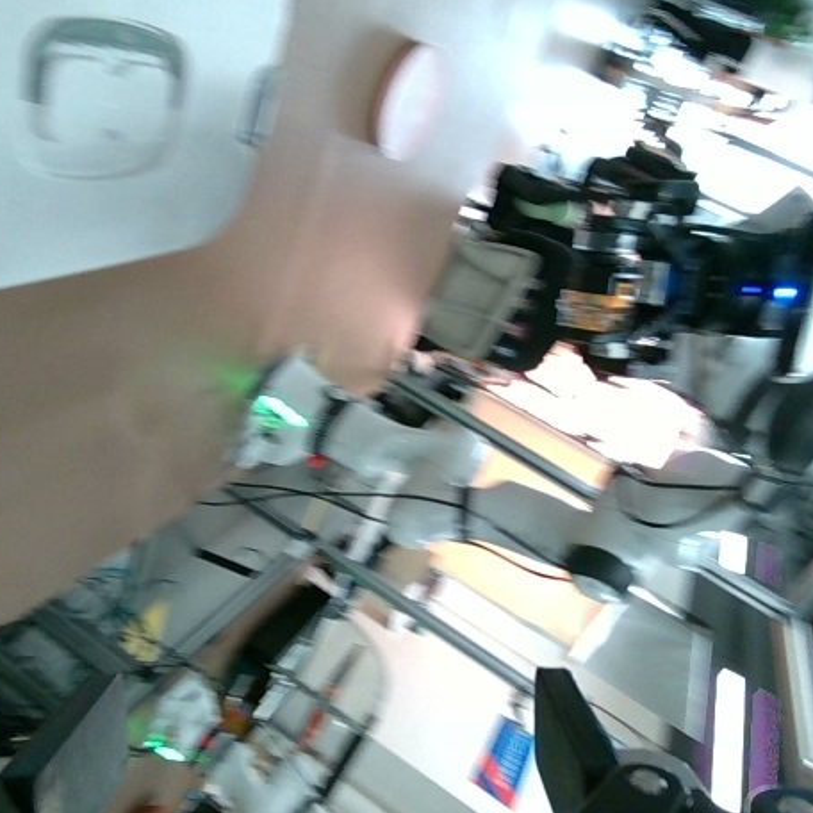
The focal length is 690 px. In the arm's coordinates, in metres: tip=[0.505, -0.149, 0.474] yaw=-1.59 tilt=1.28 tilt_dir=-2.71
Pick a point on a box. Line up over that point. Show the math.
Box: at (36, 147)
Where the gripper would land: left of the picture
Offset right in the picture ≈ 0.144 m
Offset up in the picture ≈ -0.115 m
Picture right, in the arm's axes = (cos(yaw), sin(yaw)) = (cos(-1.59), sin(-1.59)) = (-0.019, -1.000)
Picture up, in the arm's axes = (-sin(yaw), cos(yaw)) = (1.000, -0.019)
Move = offset right × picture right + offset up × picture up = 0.144 × (-0.019, -1.000) + (-0.115) × (1.000, -0.019) = (-0.118, -0.142) m
New position = tip + move = (0.505, -0.149) + (-0.118, -0.142) = (0.387, -0.291) m
Length of the move = √((-0.118)² + (-0.142)²) = 0.185 m
Lined up before the move (within 0.02 m)? 0.185 ≥ 0.02, so no
